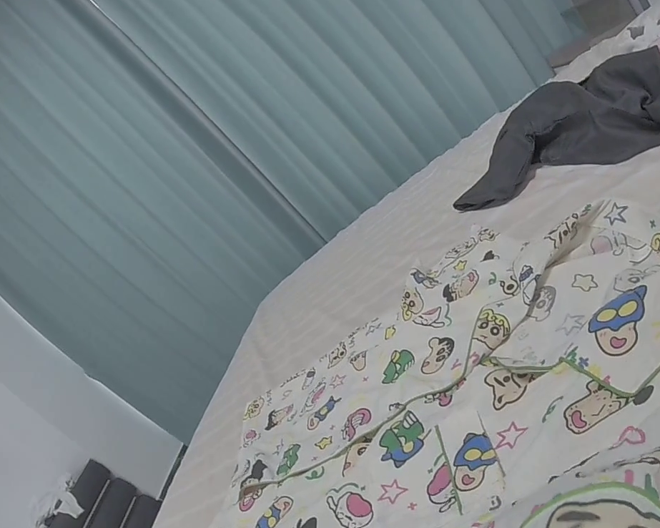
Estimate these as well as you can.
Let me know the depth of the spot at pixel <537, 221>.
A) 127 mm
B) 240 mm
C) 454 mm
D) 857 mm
C
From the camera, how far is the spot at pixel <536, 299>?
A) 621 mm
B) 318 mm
B
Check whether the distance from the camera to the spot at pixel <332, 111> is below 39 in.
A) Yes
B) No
B
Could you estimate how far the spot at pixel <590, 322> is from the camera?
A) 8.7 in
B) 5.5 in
A
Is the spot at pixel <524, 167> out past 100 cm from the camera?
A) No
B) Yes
A
